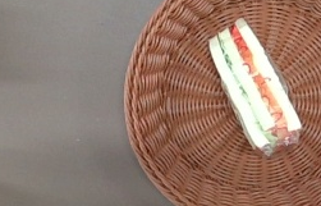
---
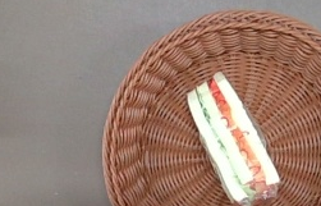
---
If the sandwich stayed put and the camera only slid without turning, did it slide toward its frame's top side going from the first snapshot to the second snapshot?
yes
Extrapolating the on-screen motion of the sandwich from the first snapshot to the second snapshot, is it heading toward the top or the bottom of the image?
the bottom
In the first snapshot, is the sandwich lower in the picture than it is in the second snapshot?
no
